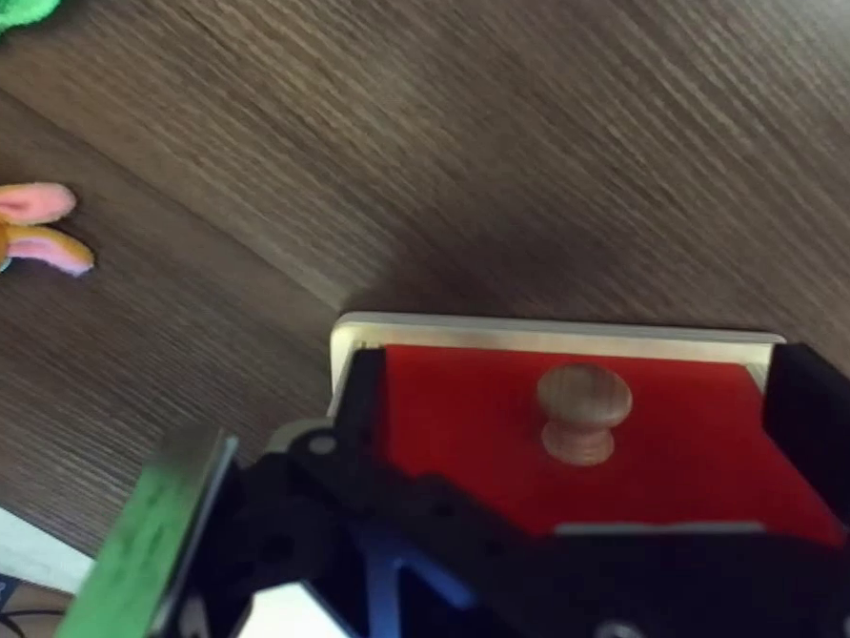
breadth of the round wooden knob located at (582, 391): 19 mm
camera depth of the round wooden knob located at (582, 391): 172 mm
